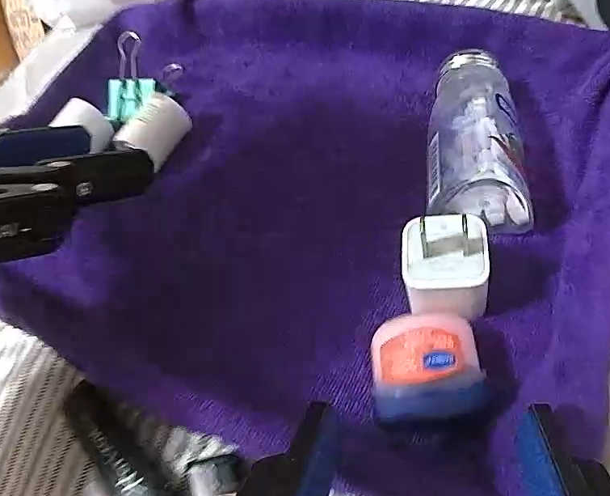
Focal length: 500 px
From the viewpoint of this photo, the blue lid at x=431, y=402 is 5 in away.
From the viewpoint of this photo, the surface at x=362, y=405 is 6 in away.
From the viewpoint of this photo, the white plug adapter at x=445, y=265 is 6 in away.
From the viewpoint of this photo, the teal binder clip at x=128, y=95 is 11 in away.
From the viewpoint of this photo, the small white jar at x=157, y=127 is 9 in away.
